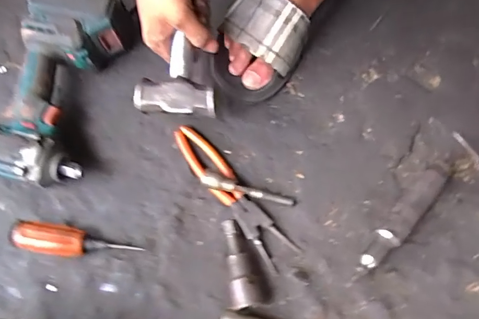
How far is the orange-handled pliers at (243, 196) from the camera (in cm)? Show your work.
Opposite edges: (173, 134), (278, 270)
Real size across the line of sight ≈ 21.1 cm
Size in pixels = √((278 − 173)² + (270 − 134)²) = 172 px
Focal length ≈ 400 px
Depth = focal length × real size / size in pixels = 400 × 21.1 / 172 = 49.1 cm
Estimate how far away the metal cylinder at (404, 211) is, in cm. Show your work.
Opposite edges: (444, 166), (364, 269)
Real size across the line of sight ≈ 15.1 cm
Size in pixels = √((444 − 364)² + (269 − 166)²) = 130 px
Depth = focal length × real size / size in pixels = 400 × 15.1 / 130 = 46.5 cm
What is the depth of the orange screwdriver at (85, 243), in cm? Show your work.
Opposite edges: (11, 232), (146, 250)
Real size across the line of sight ≈ 15.9 cm
Size in pixels = √((146 − 11)² + (250 − 232)²) = 136 px
Depth = focal length × real size / size in pixels = 400 × 15.9 / 136 = 46.8 cm
